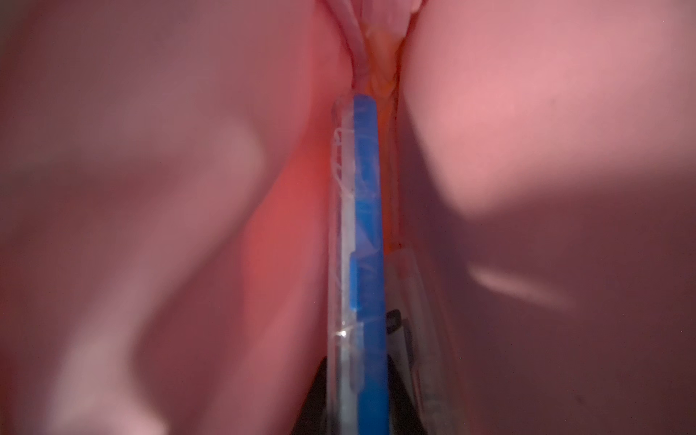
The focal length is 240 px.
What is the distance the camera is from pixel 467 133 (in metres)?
0.07

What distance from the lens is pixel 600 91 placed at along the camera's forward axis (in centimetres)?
4.4

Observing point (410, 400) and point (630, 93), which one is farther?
point (410, 400)

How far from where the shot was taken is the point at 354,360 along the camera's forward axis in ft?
0.23

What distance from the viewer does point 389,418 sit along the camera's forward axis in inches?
2.66

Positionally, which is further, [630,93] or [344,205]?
[344,205]

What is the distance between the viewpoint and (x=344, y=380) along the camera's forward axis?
6.9cm

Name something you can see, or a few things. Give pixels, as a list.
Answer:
- flat blue-and-clear plastic case (367, 210)

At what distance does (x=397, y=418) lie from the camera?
65 millimetres

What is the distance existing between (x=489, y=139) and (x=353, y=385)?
71mm

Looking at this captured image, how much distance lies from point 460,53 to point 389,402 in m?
0.09

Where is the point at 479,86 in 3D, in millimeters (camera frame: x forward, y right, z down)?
(62, 32, -34)

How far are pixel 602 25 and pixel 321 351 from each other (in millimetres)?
120

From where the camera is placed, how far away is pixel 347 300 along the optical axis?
0.240 ft

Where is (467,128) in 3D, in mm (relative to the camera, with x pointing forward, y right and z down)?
(67, 31, -25)

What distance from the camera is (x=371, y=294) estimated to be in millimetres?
74
